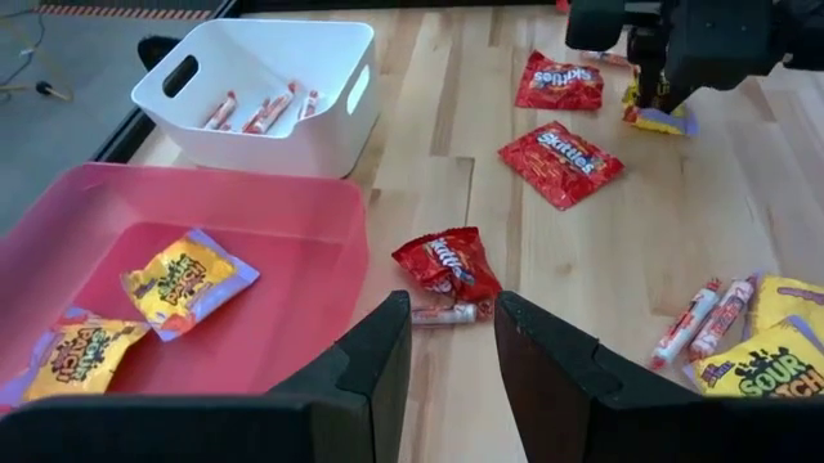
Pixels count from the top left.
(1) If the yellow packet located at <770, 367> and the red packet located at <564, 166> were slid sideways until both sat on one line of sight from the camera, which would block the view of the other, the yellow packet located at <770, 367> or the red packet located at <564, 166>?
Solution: the yellow packet
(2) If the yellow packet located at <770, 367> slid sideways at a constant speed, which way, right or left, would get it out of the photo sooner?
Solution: right
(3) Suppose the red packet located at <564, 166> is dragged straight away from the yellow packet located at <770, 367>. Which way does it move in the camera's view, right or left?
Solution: left
